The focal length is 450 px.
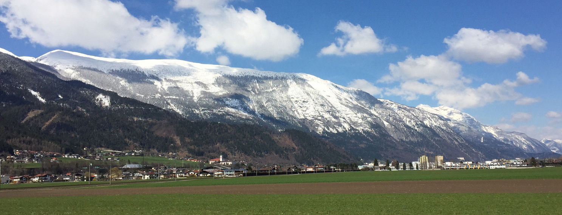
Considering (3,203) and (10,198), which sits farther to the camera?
(10,198)

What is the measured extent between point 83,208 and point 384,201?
3376 cm

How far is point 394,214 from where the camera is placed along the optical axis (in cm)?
3881

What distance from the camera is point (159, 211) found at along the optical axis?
45531 millimetres

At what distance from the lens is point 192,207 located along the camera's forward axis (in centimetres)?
4962

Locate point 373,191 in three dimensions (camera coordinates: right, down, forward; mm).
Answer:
(14855, 13430, 72438)

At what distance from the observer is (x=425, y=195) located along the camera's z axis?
57.5 metres

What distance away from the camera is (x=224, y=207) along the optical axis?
48.9 meters

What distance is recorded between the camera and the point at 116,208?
49.5 metres

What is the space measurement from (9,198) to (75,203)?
24.6m

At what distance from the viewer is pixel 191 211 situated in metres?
45.3

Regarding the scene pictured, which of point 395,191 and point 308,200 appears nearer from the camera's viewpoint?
point 308,200

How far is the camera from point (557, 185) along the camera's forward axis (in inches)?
2815

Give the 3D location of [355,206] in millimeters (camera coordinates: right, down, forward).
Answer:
(7758, 10247, 46812)

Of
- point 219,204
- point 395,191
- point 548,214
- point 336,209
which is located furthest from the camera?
point 395,191

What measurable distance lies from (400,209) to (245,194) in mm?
36353

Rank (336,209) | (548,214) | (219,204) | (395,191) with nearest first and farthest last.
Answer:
(548,214) < (336,209) < (219,204) < (395,191)

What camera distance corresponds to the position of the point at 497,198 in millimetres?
50281

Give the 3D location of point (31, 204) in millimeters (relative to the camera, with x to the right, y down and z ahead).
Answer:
(-31373, 12259, 56875)

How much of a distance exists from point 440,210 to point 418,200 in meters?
10.6

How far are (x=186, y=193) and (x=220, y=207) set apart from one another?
100ft

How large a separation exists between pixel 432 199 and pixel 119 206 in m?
36.0

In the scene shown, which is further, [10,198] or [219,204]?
[10,198]
